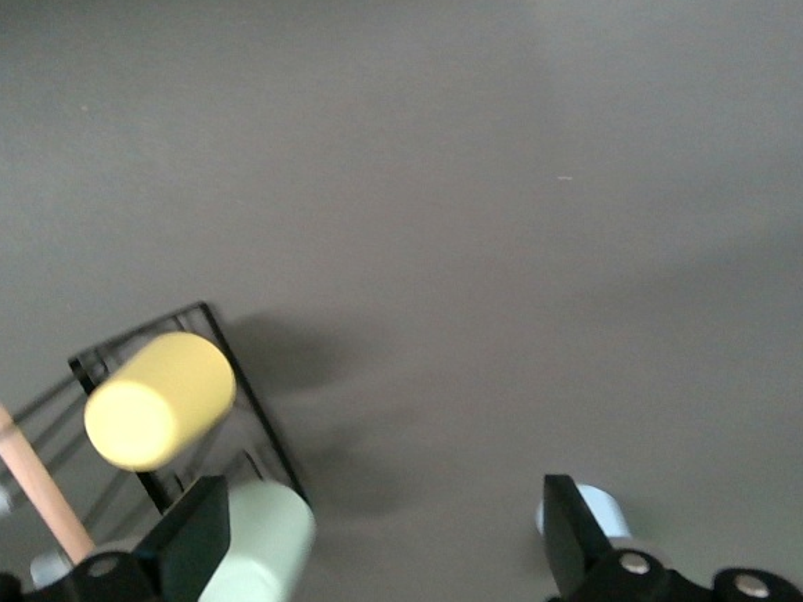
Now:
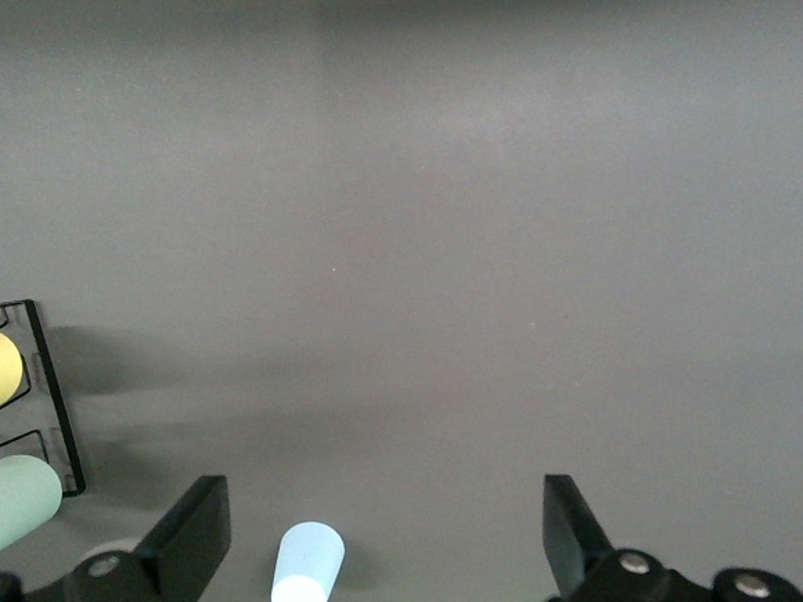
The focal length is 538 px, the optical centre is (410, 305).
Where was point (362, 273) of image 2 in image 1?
[595, 174]
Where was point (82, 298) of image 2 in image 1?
[260, 285]
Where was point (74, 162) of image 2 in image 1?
[218, 117]
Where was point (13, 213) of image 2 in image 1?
[159, 200]
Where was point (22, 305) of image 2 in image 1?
[197, 309]
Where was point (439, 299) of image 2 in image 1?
[694, 185]
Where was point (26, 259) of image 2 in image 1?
[186, 253]
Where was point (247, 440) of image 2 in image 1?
[484, 410]
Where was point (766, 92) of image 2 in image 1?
out of view
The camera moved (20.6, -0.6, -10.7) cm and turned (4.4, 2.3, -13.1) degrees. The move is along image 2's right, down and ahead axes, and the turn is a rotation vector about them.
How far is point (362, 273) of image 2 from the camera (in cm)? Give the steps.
Same point in image 1: (595, 174)
Lens distortion: small
With the camera's turn undone = (595, 174) rotated by (-4.4, -2.3, 13.1) degrees = (589, 260)
Shift in x = 589 - 362 = 227 px
Pixels from centre = 589 - 410 = 179 px
Depth = (focal length * move right - pixels from centre * move ahead) / shift = (538 * 20.6 - 179 * (-10.7)) / 227 = (11082.8 - (-1915.3)) / 227 = 12998.1 / 227 = 57.3 cm
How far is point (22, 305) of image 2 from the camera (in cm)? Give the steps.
Same point in image 1: (197, 309)
Lens distortion: small
With the camera's turn undone = (197, 309) rotated by (-4.4, -2.3, 13.1) degrees = (172, 299)
Shift in x = 172 - 22 = 150 px
Pixels from centre = 172 - 410 = -238 px
Depth = (focal length * move right - pixels from centre * move ahead) / shift = (538 * 20.6 - (-238) * (-10.7)) / 150 = (11082.8 - 2546.6) / 150 = 8536.2 / 150 = 56.9 cm
